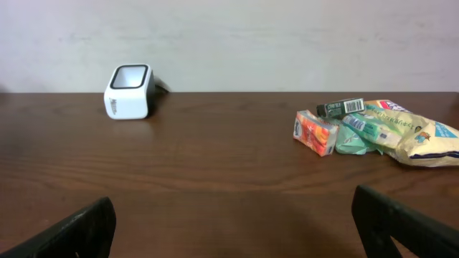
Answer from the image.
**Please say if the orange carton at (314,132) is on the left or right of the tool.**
Right.

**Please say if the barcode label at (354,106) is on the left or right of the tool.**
Right.

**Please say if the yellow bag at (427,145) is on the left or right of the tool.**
Right.

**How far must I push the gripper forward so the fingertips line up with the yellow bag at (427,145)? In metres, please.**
0.194 metres.

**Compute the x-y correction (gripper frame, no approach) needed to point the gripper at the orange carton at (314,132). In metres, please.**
Right 0.136 metres / down 0.088 metres.

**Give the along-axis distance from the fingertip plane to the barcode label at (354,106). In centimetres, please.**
29.4 centimetres.

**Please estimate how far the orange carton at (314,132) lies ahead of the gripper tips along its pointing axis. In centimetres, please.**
26.2 centimetres.

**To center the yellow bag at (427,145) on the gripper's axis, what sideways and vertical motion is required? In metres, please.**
Right 0.260 metres / down 0.075 metres.

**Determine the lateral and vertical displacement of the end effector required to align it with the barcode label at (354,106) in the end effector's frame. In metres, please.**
Right 0.209 metres / down 0.056 metres.

